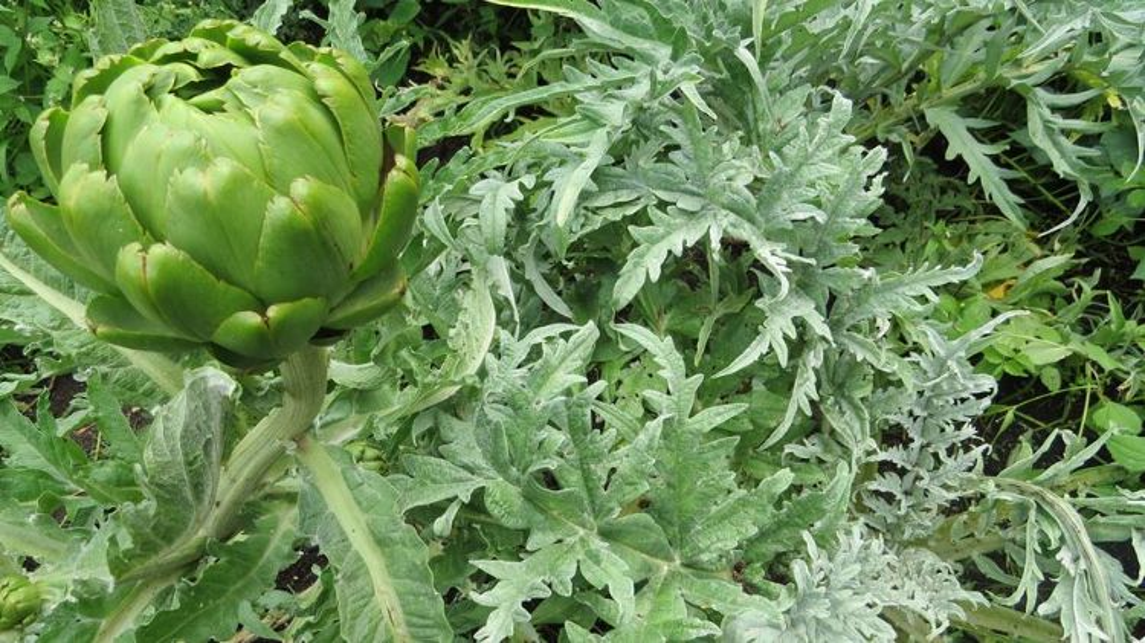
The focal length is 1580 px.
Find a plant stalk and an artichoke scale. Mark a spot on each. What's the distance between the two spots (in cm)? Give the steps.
Plant stalk: pixel (254, 460), depth ≈ 54.2 cm
Artichoke scale: pixel (177, 290), depth ≈ 41.8 cm
Gap in the image plane ≈ 5.6 cm
Depth gap = 54.2 − 41.8 = 12.4 cm
Straight-line distance = √(gap in the image plane² + depth gap²) = √(5.6² + 12.4²) = 13.6 cm
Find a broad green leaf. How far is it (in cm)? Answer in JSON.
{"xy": [177, 471], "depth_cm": 50.3}
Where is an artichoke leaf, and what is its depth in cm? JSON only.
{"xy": [351, 129], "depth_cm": 44.0}
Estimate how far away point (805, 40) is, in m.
0.69
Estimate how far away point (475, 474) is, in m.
0.57
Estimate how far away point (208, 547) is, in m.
0.55
